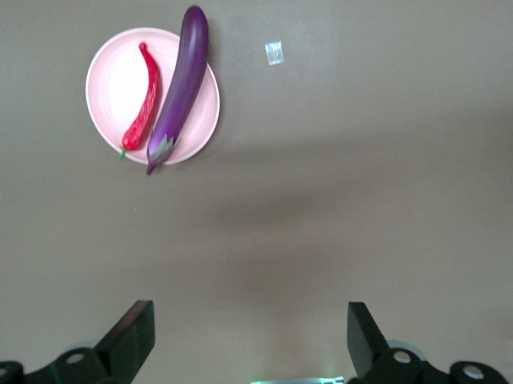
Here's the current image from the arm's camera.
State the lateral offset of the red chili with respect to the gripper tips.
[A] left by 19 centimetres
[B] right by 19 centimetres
A
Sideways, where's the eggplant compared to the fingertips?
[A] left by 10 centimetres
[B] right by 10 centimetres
A
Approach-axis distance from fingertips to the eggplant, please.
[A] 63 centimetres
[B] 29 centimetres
B
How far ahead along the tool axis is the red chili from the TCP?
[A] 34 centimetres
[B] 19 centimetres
A
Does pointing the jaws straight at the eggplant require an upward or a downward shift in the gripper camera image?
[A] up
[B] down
A
